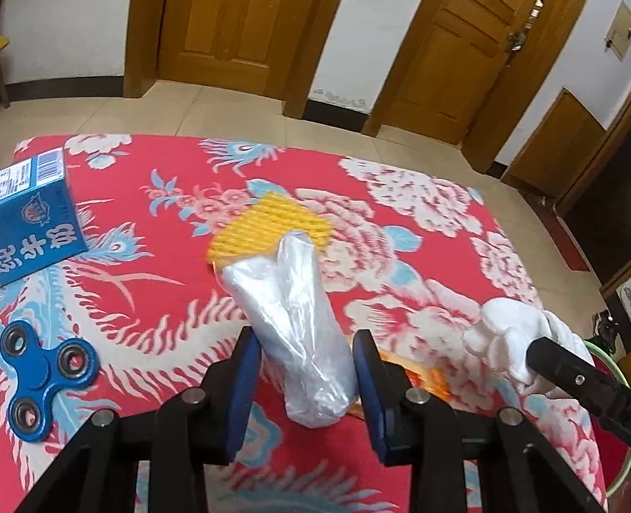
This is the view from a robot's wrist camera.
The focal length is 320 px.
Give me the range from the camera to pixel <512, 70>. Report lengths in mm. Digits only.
1520
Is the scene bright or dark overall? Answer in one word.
Bright
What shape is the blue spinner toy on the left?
It has three rounded lobes arranged around a round center.
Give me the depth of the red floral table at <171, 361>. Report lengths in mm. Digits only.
153
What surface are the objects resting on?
A table with a red floral covering
